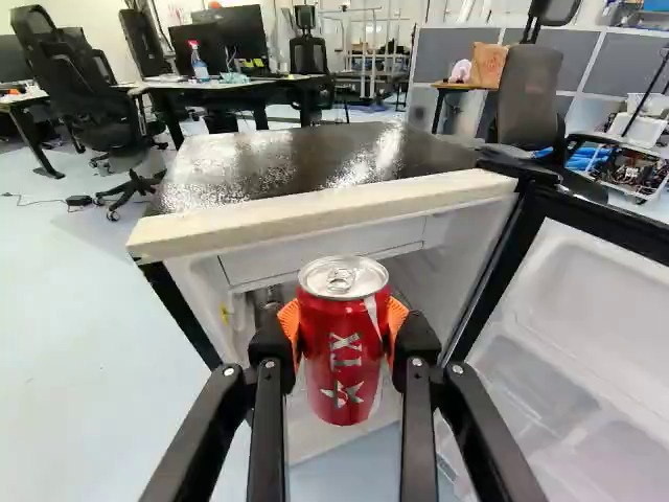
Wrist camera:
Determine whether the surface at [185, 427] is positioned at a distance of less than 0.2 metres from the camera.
yes
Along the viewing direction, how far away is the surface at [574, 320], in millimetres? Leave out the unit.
293
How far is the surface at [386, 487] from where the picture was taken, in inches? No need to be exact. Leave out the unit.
27
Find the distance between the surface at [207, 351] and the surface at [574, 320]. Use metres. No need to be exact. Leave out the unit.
0.45
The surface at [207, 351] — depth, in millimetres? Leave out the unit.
315
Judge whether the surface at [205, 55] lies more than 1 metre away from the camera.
yes
